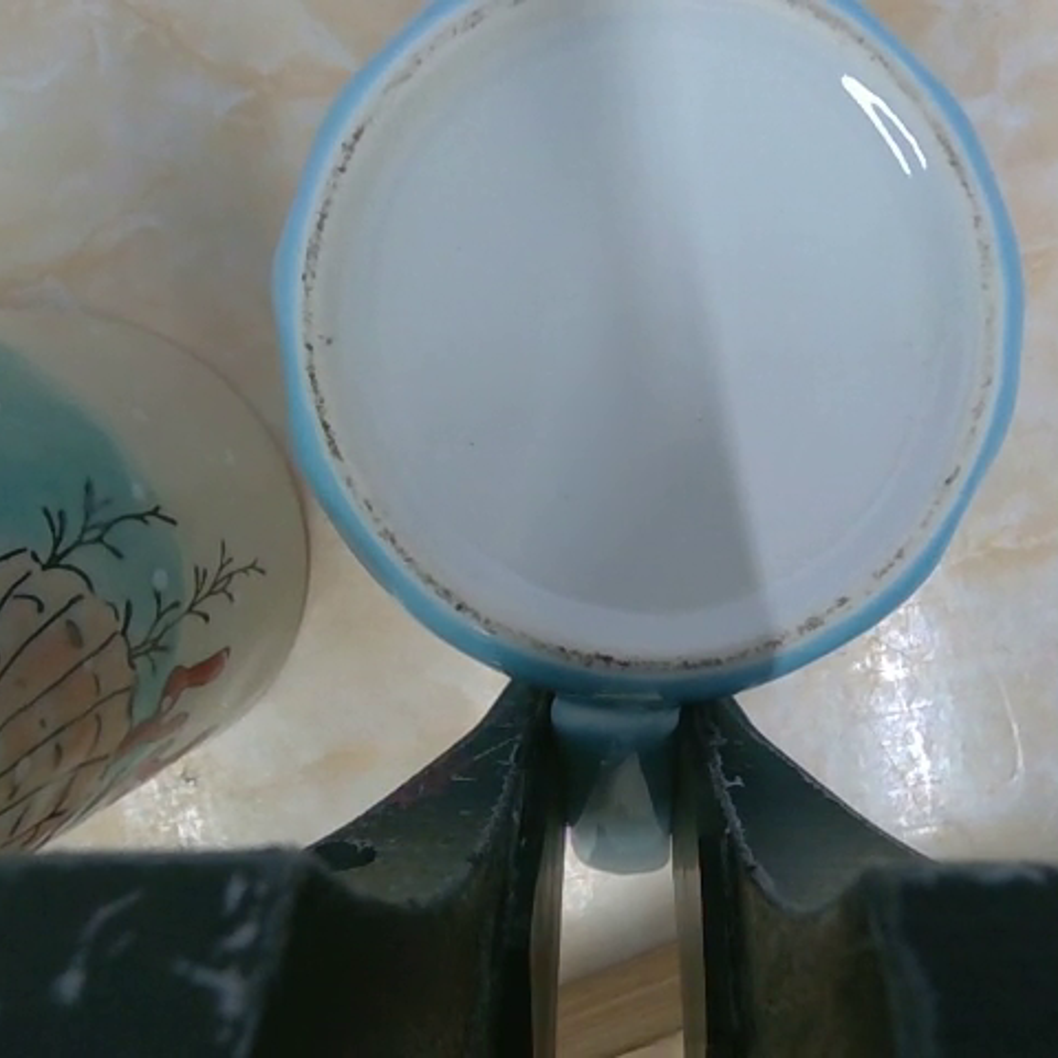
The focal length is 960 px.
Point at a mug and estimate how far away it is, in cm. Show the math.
Position in the image: (646, 265)
Endpoints: (361, 70), (896, 605)
Size in pixels = √((896 - 361)² + (605 - 70)²) = 757 px
Physical size ≈ 7.7 cm
Depth = focal length · physical size / size in pixels = 960 · 7.7 / 757 = 9.8 cm
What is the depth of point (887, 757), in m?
0.197
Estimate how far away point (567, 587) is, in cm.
9.9
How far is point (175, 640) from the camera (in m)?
0.142
